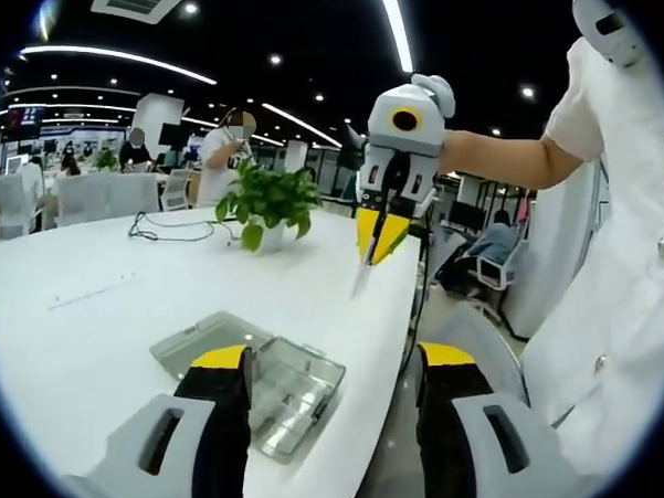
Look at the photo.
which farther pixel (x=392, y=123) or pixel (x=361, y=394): Pixel (x=361, y=394)
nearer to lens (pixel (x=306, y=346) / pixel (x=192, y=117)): Pixel (x=306, y=346)
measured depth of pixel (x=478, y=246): 221.9 cm
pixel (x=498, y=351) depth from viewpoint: 22.0 cm
